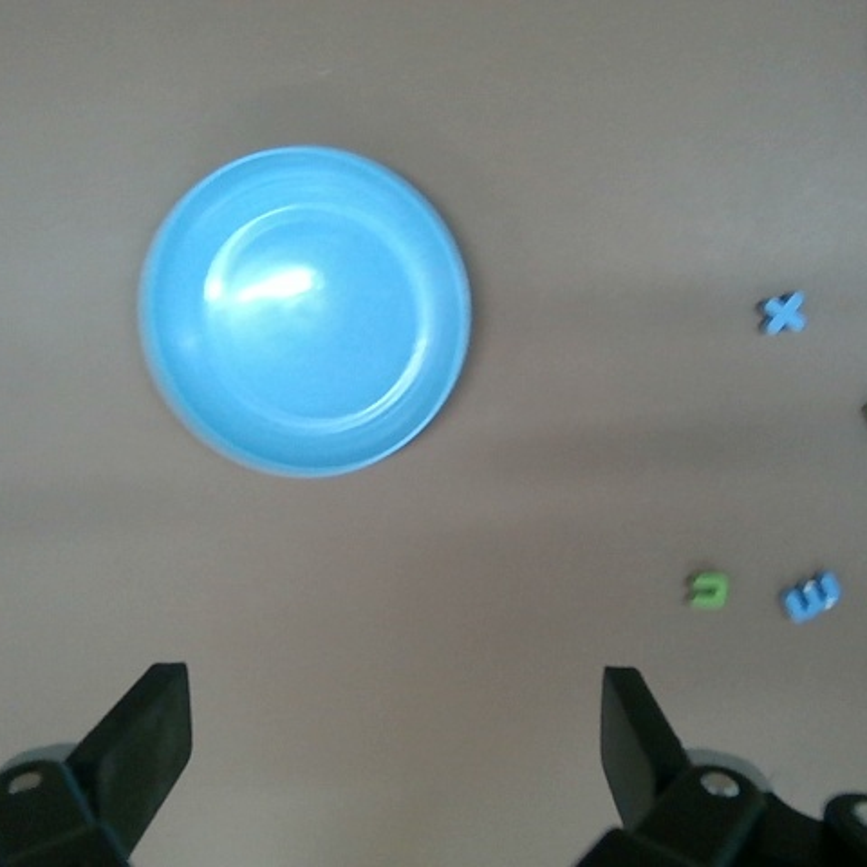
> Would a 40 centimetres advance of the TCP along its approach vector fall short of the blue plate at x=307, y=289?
nope
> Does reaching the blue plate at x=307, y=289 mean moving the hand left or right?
left
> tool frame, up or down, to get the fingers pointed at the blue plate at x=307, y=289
up
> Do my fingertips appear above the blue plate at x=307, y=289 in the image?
nope
